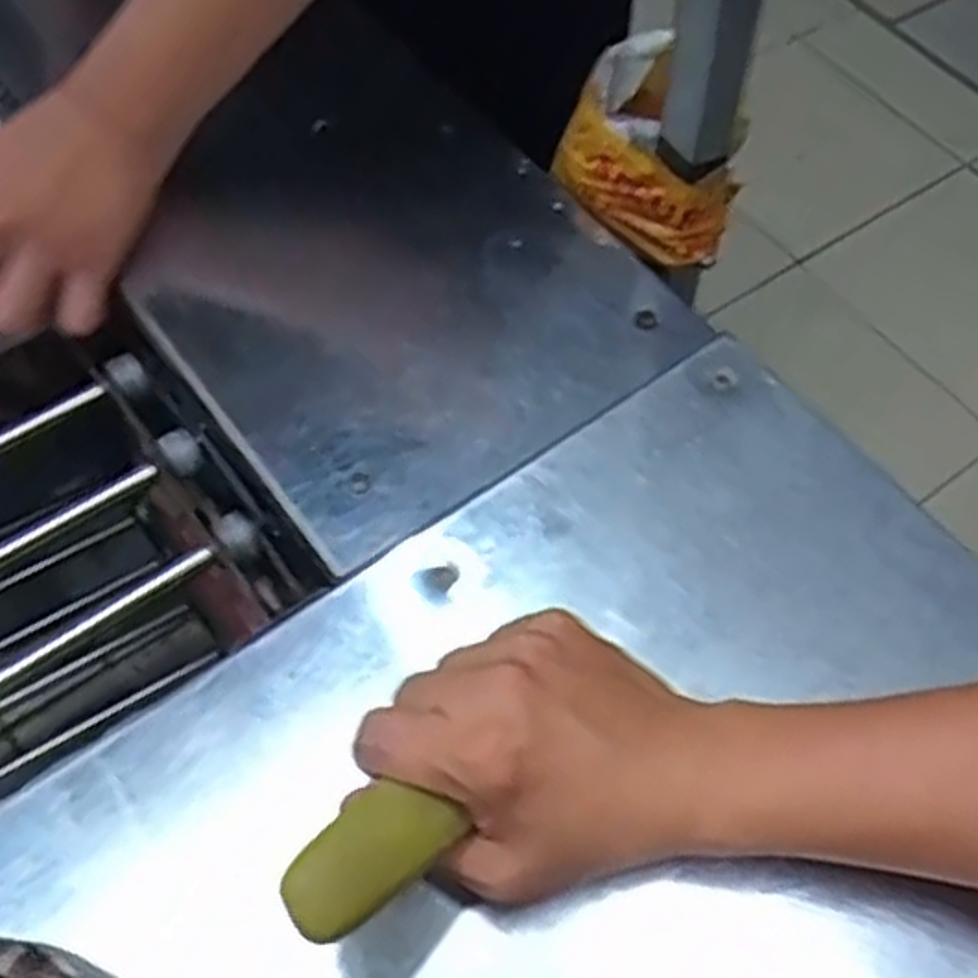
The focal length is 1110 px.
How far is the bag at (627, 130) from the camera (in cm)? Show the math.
Edges: (612, 45), (705, 267)
Real size ~ 13.9 cm
Size in pixels = sqrt((705 - 612)**2 + (267 - 45)**2) = 241 px
Depth = focal length * real size / size in pixels = 1110 * 13.9 / 241 = 64.0 cm
